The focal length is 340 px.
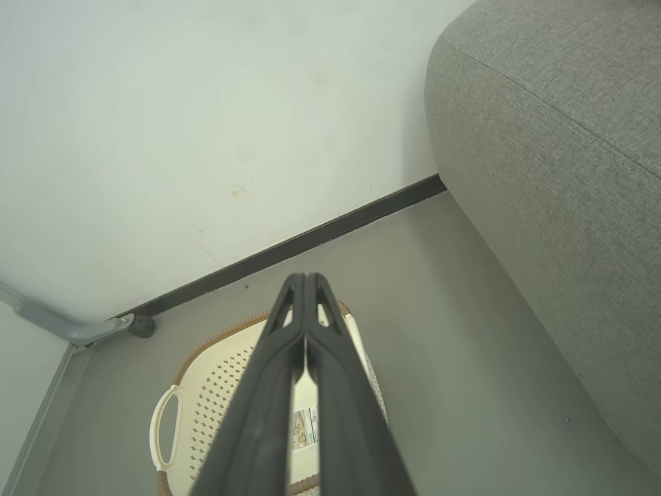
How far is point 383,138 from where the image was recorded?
650 mm

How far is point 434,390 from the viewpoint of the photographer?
48.2 cm

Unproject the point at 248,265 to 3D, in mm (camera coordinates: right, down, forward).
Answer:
(-201, 44, 821)

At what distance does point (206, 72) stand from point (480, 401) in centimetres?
63.5

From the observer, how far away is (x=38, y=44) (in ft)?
1.594

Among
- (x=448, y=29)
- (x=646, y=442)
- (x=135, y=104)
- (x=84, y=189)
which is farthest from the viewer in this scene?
(x=84, y=189)

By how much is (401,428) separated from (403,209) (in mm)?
449

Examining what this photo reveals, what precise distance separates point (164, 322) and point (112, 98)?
1.801 feet

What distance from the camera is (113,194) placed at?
0.665 meters

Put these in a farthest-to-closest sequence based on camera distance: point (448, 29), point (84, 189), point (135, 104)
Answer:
1. point (84, 189)
2. point (135, 104)
3. point (448, 29)

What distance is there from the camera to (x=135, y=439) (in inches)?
25.57

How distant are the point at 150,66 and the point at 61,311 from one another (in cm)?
72.3

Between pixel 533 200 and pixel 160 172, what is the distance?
620 mm

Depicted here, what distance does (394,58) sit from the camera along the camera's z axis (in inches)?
22.08

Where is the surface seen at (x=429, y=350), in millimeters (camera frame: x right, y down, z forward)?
(156, 161, 525)

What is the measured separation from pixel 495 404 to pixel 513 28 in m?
0.435

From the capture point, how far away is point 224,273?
2.738 ft

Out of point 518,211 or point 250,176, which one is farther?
point 250,176

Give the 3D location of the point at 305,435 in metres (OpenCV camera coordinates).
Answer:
(-0.040, 0.294, 0.508)

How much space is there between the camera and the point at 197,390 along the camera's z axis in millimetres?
513

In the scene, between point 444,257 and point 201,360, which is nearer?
point 201,360

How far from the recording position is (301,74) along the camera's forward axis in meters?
0.561

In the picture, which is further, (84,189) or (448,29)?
(84,189)
